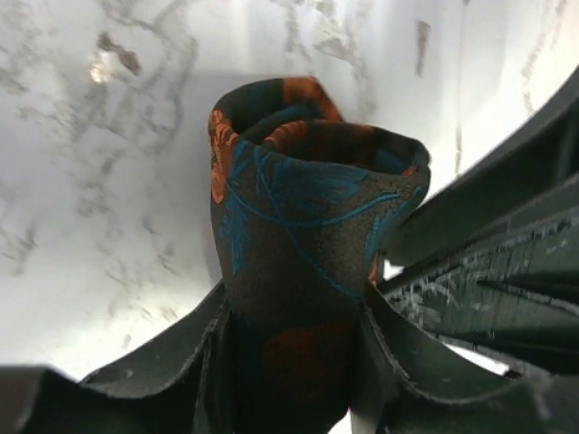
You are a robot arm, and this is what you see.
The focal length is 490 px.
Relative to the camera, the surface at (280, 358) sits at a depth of 10.6cm.
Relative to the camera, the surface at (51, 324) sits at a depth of 13.7cm.
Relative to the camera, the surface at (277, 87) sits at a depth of 13.5cm.
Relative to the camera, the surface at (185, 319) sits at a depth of 10.3cm.
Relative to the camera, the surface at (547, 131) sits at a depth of 14.3cm.
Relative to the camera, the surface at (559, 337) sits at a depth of 12.8cm.
